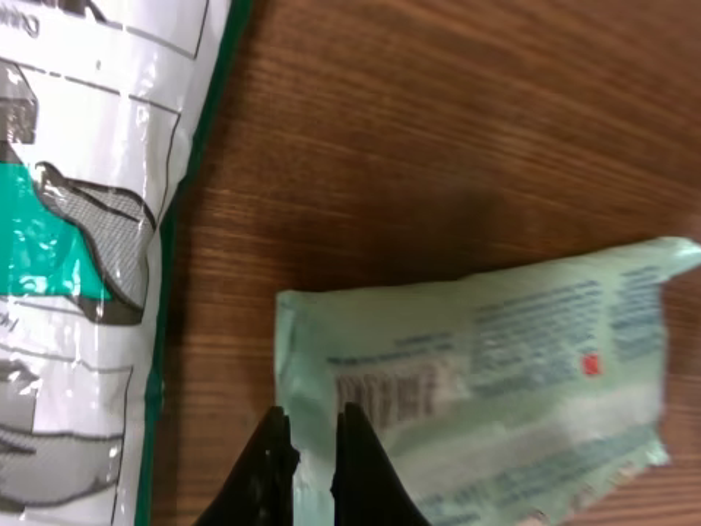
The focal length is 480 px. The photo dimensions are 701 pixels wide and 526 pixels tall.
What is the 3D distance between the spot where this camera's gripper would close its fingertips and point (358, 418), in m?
0.014

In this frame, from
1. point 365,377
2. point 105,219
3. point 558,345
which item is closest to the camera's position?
point 105,219

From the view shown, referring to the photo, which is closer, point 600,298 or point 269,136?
point 269,136

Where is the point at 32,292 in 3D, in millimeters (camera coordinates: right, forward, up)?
(-55, 78, -5)

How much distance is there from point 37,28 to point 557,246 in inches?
5.39

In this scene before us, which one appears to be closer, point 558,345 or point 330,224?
point 330,224

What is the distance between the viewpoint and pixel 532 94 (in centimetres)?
12.7

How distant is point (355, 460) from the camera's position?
0.074 m

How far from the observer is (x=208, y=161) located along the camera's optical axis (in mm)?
99

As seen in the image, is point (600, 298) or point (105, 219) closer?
point (105, 219)

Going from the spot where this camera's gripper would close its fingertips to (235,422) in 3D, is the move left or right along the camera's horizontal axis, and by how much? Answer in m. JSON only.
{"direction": "left", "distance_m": 0.022}

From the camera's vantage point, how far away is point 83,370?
0.274 ft

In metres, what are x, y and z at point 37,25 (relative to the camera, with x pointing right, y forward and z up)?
(-0.047, 0.068, 0.036)

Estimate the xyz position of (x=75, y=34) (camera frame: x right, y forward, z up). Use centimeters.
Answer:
(-4.2, 6.9, 3.5)

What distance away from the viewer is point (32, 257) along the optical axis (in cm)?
7.7

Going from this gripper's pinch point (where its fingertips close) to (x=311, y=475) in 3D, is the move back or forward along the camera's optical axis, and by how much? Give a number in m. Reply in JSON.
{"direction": "forward", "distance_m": 0.021}

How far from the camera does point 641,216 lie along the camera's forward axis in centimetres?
15.7

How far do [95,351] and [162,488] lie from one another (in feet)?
0.170

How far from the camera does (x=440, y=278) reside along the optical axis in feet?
0.433

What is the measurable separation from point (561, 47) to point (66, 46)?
117 millimetres

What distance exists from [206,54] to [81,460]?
3.17 inches

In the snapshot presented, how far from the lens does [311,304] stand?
0.116 meters

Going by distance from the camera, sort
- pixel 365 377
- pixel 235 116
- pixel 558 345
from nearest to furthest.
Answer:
pixel 235 116 → pixel 365 377 → pixel 558 345

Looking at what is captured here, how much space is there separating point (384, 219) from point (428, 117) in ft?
0.088

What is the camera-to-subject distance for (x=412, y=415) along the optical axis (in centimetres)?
12.7

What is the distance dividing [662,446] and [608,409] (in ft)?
0.170

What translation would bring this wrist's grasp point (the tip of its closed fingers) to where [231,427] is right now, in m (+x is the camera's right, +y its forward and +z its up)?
(-0.023, 0.023, -0.008)
